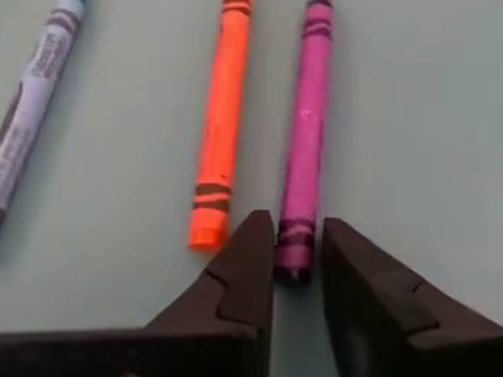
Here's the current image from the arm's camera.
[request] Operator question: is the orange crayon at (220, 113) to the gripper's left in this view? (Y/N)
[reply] Y
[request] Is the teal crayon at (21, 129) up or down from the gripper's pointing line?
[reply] Up
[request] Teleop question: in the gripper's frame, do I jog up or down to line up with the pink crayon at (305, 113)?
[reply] Up
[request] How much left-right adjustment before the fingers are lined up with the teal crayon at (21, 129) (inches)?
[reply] Left 2.7 in
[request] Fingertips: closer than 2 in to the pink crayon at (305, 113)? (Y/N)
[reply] Y
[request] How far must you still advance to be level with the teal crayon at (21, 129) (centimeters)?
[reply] ~1.2 cm
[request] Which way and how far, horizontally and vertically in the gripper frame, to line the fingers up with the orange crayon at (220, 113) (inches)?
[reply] Left 0.8 in; up 1.0 in
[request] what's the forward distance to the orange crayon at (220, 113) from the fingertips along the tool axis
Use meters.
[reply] ~0.012 m
